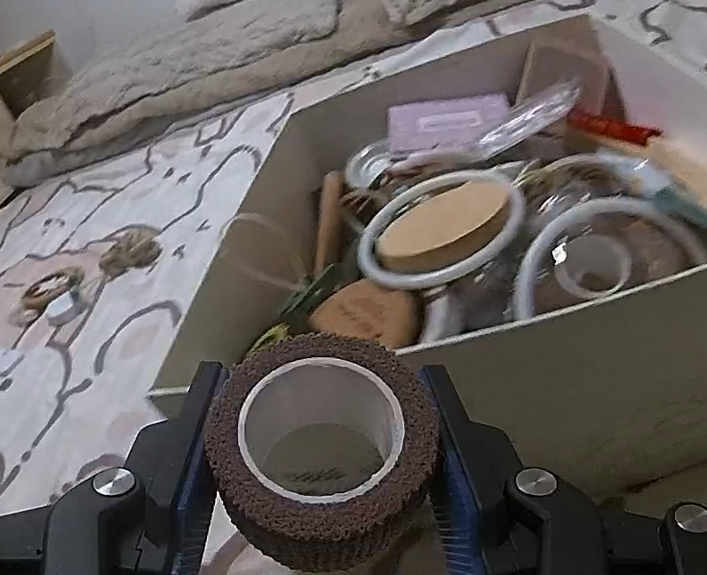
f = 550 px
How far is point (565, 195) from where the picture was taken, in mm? 234 mm
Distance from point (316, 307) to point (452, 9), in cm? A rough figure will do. 76 cm
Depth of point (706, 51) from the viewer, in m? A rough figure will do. 0.45 m
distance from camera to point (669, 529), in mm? 68 mm
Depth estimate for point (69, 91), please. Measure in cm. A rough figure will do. 101 cm
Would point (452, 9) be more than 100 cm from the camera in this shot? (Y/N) N
